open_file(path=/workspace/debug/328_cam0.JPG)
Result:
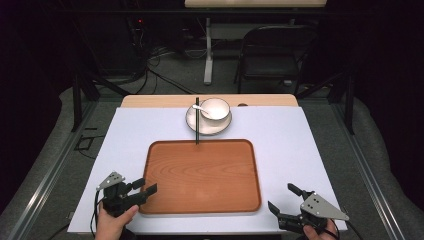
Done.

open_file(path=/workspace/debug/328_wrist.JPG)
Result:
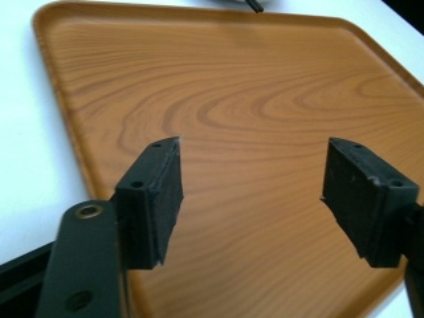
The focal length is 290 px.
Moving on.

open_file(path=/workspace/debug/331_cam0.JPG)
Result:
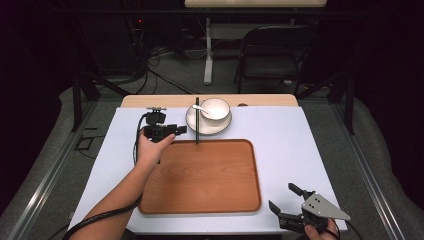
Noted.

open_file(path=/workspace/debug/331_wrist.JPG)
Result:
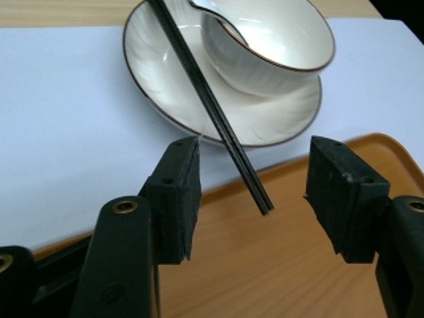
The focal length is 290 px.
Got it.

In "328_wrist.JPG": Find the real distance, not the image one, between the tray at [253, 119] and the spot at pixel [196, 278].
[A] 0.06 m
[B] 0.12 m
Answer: B
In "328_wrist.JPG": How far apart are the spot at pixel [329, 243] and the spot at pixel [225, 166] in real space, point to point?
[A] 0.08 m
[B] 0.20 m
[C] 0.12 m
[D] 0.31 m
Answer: A
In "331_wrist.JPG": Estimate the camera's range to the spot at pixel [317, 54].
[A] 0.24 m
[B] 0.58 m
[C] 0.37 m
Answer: A
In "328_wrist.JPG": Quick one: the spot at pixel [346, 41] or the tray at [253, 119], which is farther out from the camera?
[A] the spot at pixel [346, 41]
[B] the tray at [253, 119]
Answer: A
